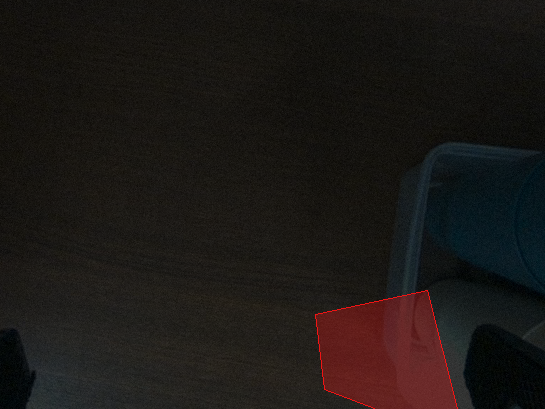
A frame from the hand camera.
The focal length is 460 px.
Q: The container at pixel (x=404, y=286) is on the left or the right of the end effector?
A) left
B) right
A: B) right
